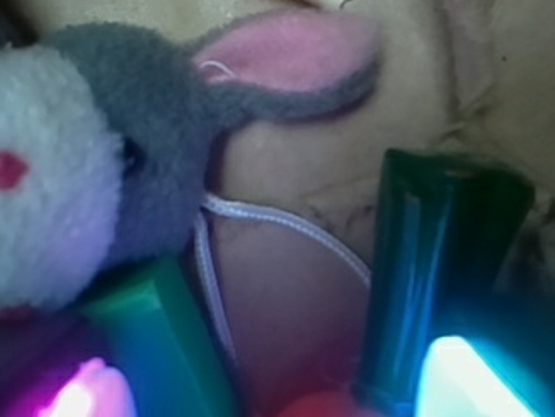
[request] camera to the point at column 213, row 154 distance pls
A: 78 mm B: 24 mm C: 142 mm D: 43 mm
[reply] A
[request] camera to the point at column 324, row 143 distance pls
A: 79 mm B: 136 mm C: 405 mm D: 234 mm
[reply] A
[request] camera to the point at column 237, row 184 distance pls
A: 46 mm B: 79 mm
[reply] B
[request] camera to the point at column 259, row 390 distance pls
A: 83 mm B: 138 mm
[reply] A
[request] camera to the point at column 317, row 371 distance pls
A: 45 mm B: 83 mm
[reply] B
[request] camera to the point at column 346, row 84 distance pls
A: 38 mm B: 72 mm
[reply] B
